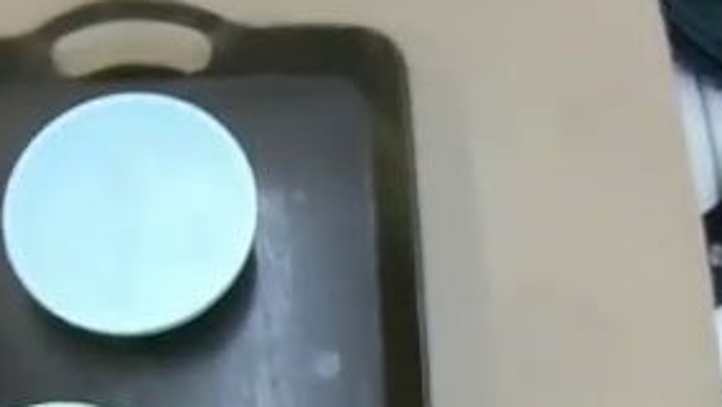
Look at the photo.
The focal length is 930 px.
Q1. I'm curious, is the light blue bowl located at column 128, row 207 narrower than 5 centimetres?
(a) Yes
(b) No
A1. b

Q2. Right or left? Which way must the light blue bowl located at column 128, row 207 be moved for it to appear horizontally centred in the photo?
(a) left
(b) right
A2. b

